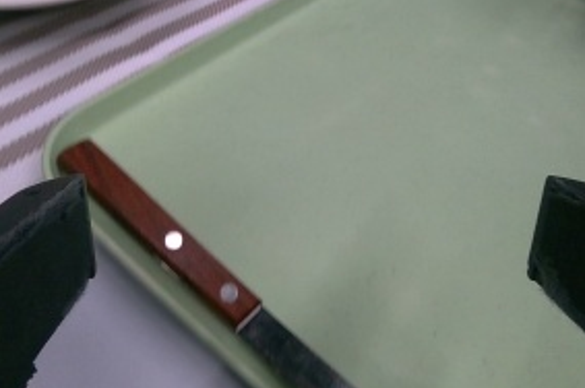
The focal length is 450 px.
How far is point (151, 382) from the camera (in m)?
0.139
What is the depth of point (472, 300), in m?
0.169
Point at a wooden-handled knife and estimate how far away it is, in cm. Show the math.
Location: (317, 382)
Edge pixels: (200, 296), (226, 269)
Size in pixels = sqrt((226 - 200)^2 + (296 - 269)^2) = 37 px
Actual size: about 1.2 cm
Depth = focal length * actual size / size in pixels = 450 * 1.2 / 37 = 14.6 cm
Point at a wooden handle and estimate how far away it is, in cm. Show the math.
Location: (122, 197)
Edge pixels: (145, 245), (171, 218)
Size in pixels = sqrt((171 - 145)^2 + (245 - 218)^2) = 37 px
Actual size: about 1.3 cm
Depth = focal length * actual size / size in pixels = 450 * 1.3 / 37 = 15.8 cm
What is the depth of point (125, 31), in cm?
25.2
